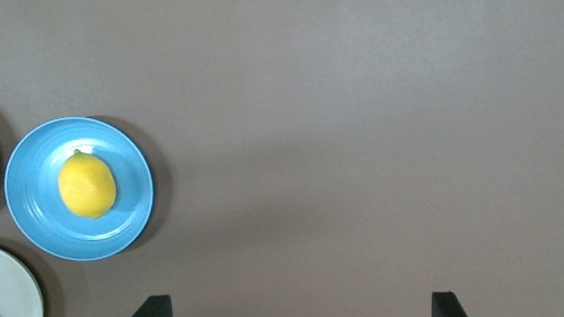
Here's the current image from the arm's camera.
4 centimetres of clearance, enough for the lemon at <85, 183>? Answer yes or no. No
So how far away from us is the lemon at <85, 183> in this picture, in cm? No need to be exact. Roughly 55 centimetres
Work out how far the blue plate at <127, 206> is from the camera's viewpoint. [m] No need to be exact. Roughly 0.61 metres
